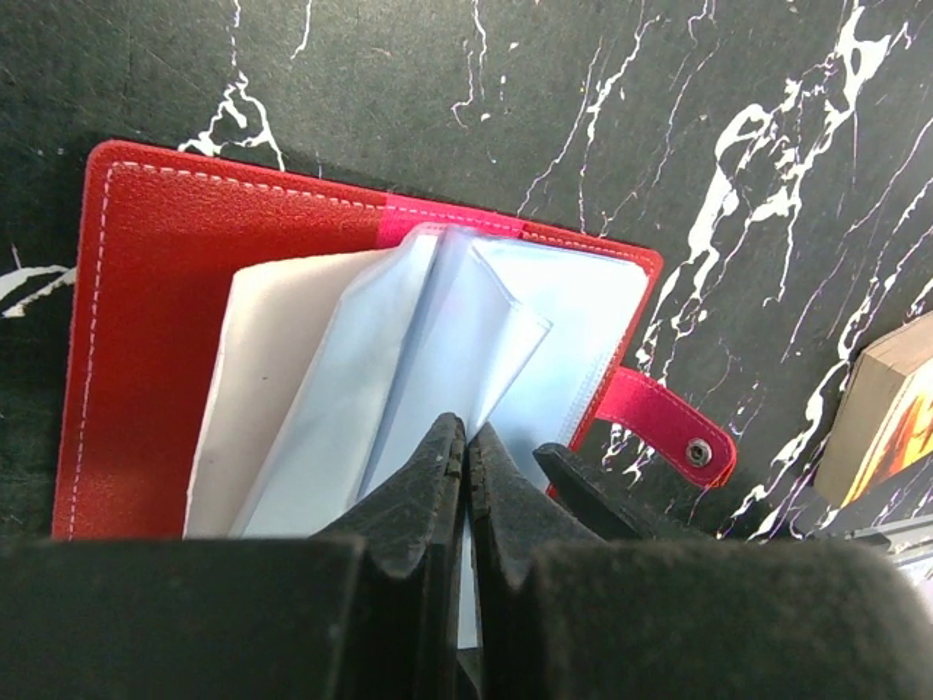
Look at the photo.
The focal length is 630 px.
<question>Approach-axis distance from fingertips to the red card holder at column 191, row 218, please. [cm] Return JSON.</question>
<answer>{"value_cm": 2.1}</answer>
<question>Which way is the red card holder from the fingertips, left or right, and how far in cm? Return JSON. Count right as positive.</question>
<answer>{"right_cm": -5.5}</answer>
